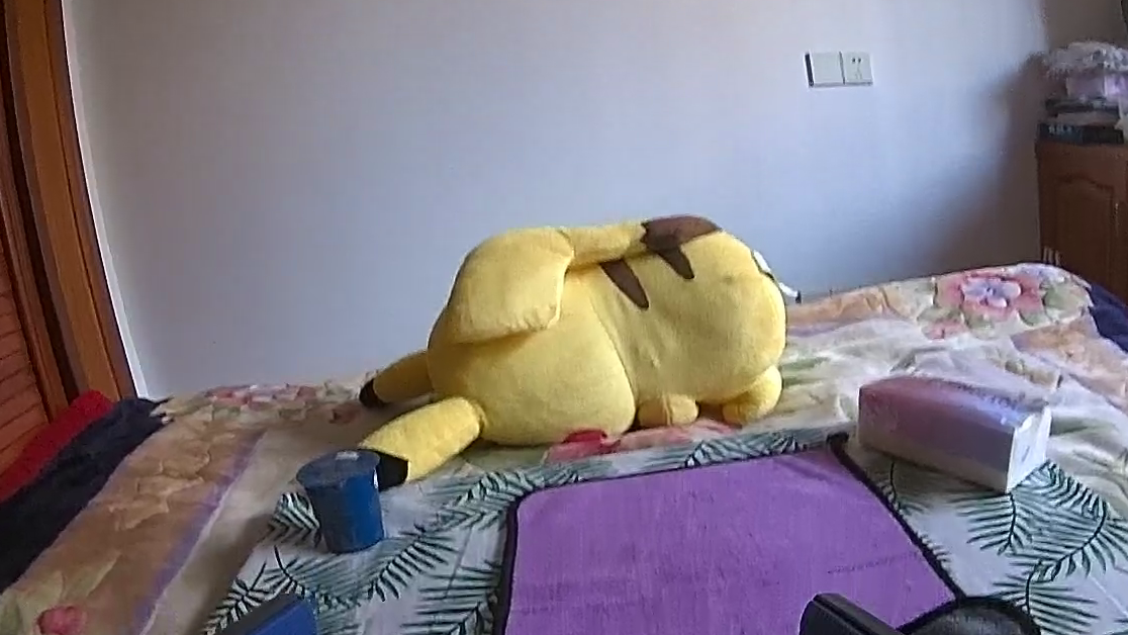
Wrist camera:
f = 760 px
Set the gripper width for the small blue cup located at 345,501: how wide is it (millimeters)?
53
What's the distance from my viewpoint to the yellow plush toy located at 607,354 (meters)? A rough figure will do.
0.72
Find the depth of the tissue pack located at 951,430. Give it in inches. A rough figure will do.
20
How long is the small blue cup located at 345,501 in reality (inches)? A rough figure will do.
3
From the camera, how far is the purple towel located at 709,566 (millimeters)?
462
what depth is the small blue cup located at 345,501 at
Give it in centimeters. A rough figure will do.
53
